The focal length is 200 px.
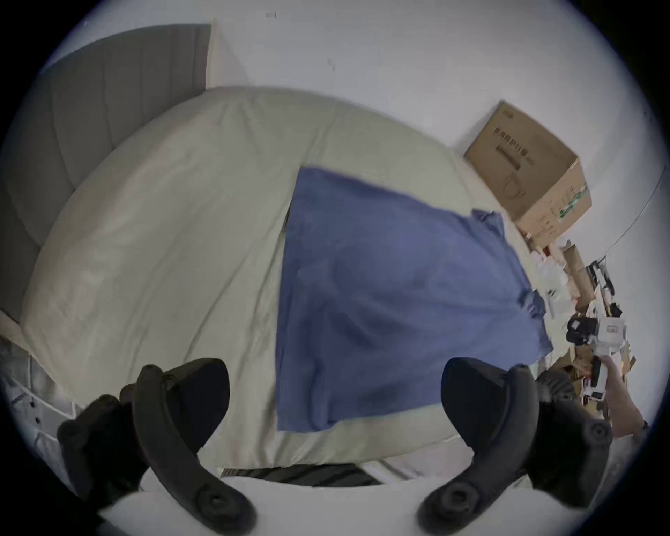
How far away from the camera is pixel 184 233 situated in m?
0.196

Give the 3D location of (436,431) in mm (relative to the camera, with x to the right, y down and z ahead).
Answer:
(123, 199, 168)

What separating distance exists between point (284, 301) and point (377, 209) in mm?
213

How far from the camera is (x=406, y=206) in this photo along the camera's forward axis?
0.346 meters

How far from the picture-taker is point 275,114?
1.394ft

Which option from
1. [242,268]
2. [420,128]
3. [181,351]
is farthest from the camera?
[420,128]

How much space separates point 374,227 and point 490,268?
0.949 ft

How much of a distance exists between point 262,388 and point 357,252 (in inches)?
7.53

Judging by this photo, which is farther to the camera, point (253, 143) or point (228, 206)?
point (253, 143)

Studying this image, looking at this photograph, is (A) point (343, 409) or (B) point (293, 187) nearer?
(A) point (343, 409)

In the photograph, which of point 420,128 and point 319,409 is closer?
point 319,409

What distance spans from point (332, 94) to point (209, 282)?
102.9 cm

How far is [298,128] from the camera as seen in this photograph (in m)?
0.402

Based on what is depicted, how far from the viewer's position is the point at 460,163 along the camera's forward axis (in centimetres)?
78.5

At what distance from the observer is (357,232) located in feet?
0.893

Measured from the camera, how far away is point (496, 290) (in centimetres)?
31.8

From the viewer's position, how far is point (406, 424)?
6.58 inches

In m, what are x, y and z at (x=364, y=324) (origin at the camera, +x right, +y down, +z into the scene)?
(0.032, 0.061, 0.211)

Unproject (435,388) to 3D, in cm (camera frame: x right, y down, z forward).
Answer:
(12.2, 14.7, 19.4)

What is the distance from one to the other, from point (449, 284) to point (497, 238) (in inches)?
12.70

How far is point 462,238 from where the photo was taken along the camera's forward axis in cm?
35.7

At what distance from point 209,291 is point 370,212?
0.818 ft

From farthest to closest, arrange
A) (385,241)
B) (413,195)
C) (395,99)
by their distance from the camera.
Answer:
(395,99) > (413,195) > (385,241)
